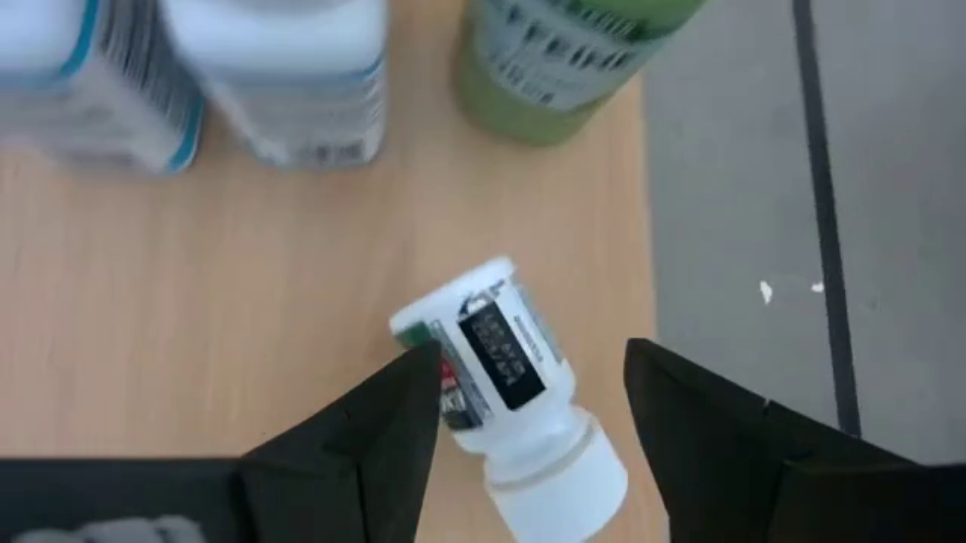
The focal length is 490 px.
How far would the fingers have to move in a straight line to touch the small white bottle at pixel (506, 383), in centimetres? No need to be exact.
1
